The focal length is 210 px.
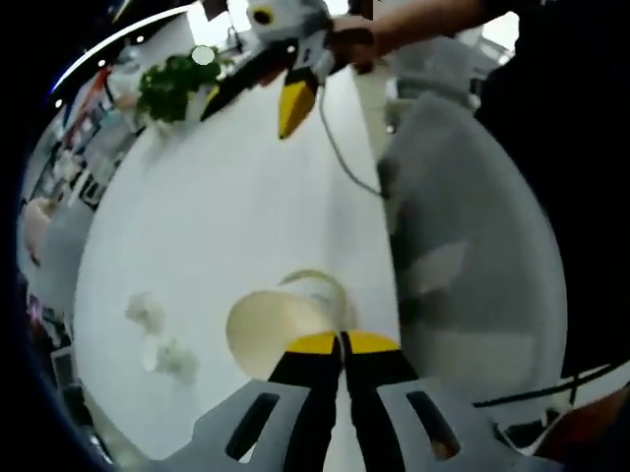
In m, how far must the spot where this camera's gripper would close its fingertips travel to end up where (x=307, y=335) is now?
0.03

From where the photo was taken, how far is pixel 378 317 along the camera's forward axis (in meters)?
0.25

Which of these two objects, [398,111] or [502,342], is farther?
[398,111]

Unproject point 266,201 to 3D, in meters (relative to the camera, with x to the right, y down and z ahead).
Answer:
(-0.120, -0.070, 0.336)

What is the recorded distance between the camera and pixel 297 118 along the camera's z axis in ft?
0.45

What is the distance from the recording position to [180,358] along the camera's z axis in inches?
7.95

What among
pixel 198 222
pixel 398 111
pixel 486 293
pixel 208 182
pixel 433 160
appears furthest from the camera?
pixel 398 111

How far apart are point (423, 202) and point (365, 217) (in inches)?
3.60

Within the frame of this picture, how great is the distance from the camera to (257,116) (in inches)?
18.60

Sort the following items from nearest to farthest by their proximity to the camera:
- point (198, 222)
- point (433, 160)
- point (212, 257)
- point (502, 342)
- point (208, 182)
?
point (502, 342) < point (433, 160) < point (212, 257) < point (198, 222) < point (208, 182)

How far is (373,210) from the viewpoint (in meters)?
0.31

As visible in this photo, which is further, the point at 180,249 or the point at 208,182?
the point at 208,182

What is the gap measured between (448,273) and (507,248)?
91 mm

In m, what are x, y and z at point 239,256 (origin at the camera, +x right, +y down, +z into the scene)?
(-0.149, 0.021, 0.297)

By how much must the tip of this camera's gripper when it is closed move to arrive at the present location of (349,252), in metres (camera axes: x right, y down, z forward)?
(0.020, -0.037, 0.163)

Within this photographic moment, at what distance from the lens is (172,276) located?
290mm

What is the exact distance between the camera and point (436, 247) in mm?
267

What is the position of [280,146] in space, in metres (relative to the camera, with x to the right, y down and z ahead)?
(-0.120, -0.204, 0.398)

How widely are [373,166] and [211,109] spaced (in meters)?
0.28

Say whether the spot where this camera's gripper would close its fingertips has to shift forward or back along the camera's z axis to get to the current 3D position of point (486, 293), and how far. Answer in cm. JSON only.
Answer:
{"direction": "forward", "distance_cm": 5.6}

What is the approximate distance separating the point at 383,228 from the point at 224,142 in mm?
448

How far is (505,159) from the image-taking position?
0.541 feet

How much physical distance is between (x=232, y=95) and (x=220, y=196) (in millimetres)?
215

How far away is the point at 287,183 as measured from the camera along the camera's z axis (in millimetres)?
349

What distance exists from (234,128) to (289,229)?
0.39m

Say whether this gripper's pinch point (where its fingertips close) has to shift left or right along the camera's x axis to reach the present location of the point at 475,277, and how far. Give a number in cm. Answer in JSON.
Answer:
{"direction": "right", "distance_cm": 16.0}
